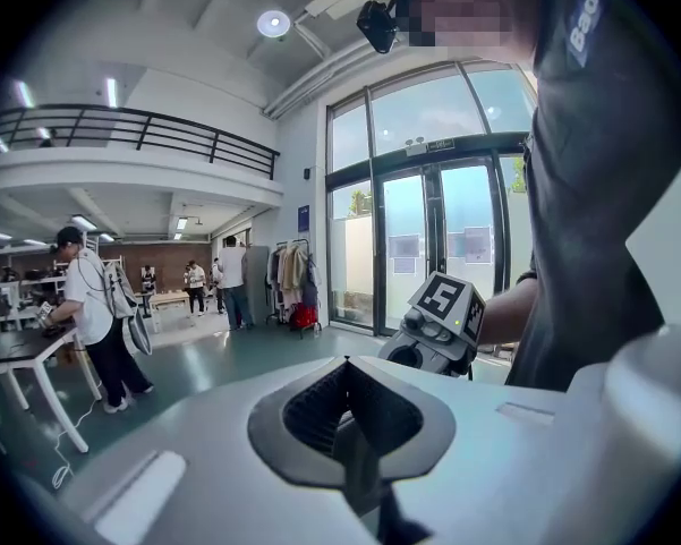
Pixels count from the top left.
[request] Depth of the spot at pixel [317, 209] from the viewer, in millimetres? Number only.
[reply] 2806
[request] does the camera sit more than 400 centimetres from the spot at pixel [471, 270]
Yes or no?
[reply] no
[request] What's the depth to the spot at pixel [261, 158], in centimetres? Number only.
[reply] 305.2
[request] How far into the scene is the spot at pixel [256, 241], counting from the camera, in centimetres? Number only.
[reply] 403.7
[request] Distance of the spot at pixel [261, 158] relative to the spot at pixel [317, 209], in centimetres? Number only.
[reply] 186.6
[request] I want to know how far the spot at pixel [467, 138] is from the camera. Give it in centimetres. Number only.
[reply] 150.4
